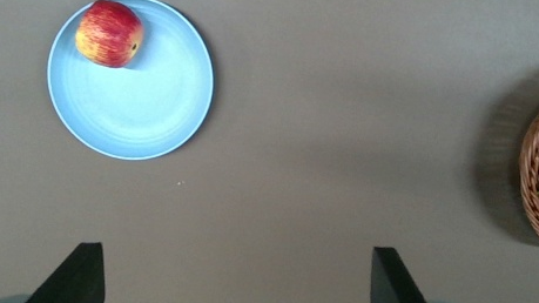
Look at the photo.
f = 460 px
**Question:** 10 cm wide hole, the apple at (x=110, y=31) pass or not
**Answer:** yes

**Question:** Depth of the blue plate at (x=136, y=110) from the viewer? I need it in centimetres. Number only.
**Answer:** 57.3

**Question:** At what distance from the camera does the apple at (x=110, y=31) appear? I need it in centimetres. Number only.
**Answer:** 49.4

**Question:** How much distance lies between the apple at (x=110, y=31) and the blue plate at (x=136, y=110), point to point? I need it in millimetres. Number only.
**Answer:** 119

